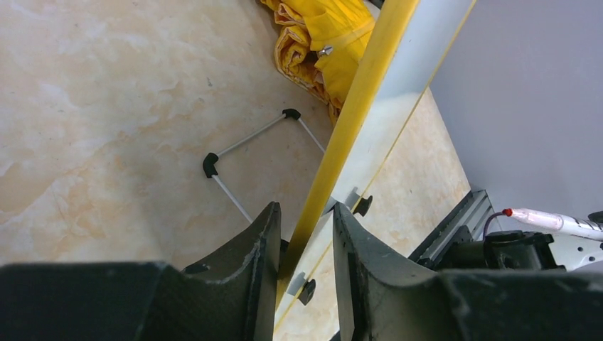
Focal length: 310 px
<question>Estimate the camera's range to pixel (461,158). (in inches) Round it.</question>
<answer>Maybe 32 in.</answer>
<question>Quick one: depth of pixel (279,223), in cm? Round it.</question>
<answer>13 cm.</answer>
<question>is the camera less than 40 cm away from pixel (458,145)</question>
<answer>No</answer>
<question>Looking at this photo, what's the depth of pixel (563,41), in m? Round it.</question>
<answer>0.62 m from the camera.</answer>
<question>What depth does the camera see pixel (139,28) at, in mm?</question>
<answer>It's roughly 293 mm from the lens.</answer>
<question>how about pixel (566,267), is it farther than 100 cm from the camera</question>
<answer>No</answer>
